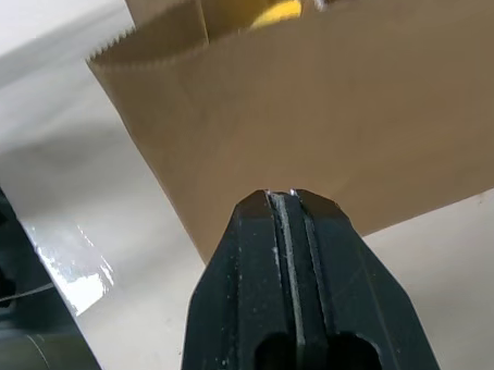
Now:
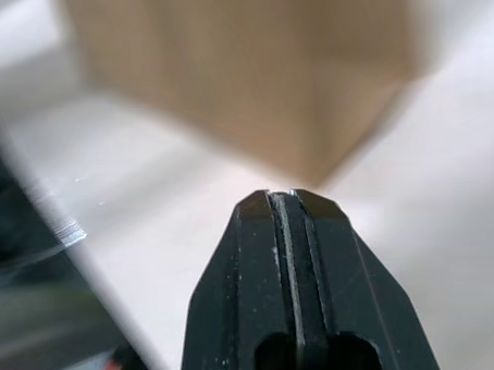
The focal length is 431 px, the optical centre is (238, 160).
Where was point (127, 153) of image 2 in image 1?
[129, 221]
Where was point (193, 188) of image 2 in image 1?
[191, 262]
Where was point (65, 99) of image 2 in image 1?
[72, 159]
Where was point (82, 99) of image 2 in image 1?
[88, 160]
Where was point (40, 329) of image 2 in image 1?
out of view
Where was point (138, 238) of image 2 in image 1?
[136, 312]
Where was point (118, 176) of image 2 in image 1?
[119, 244]
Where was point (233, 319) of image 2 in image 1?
on the gripper
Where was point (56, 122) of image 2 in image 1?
[61, 182]
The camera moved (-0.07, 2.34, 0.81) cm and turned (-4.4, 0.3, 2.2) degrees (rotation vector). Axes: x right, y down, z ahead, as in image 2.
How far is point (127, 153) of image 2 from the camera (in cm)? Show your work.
In image 1: (129, 221)
Lens distortion: small
With the camera's turn undone = (129, 221) rotated by (4.4, -0.3, -2.2) degrees = (129, 192)
Disparity in y = 192 − 153 = 39 px
Pixels from centre = 192 − 160 = 32 px
Depth = (focal length × move down − pixels from centre × move ahead) / disparity = (431 × 2.34 − 32 × 0.81) / 39 = (1008.54 − 25.92) / 39 = 982.62 / 39 = 25.2 cm
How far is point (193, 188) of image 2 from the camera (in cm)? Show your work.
In image 1: (191, 262)
Lens distortion: small
With the camera's turn undone = (191, 262) rotated by (4.4, -0.3, -2.2) degrees = (193, 229)
Disparity in y = 229 − 188 = 41 px
Pixels from centre = 229 − 160 = 69 px
Depth = (focal length × move down − pixels from centre × move ahead) / disparity = (431 × 2.34 − 69 × 0.81) / 41 = (1008.54 − 55.89) / 41 = 952.65 / 41 = 23.2 cm
